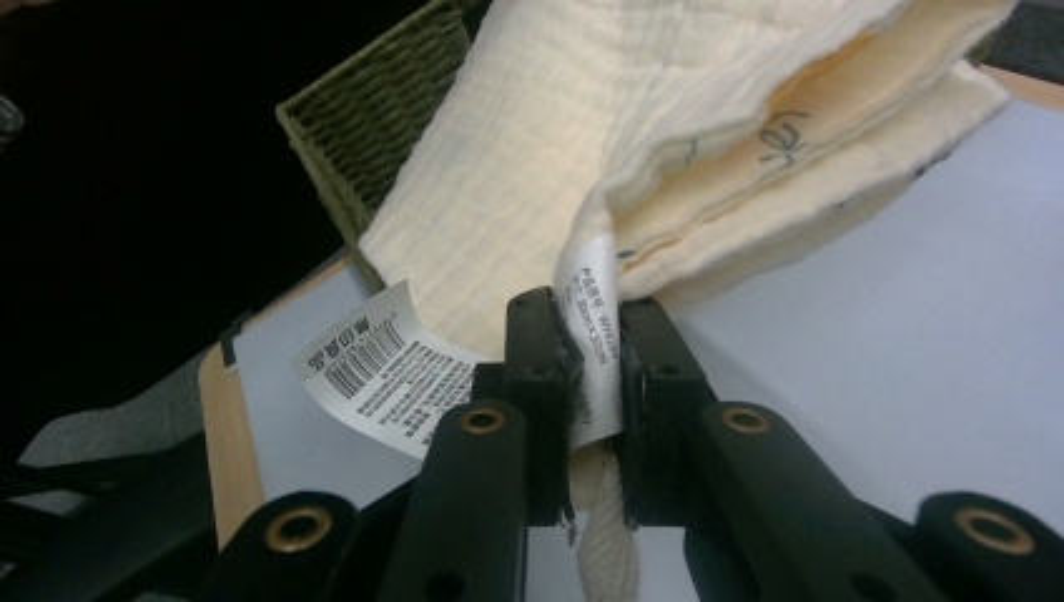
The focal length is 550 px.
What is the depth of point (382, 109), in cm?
41.5
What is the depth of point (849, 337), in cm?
26.9
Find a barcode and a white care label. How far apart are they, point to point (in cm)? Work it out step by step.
Barcode: pixel (365, 362), depth ≈ 12.9 cm
White care label: pixel (601, 329), depth ≈ 9.0 cm
Offset in the image plane ≈ 5.2 cm
Depth offset = 12.9 - 9.0 = 3.9 cm
Total distance = √(offset in the image plane² + depth offset²) = √(5.2² + 3.9²) = 6.5 cm
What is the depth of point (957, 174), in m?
0.302
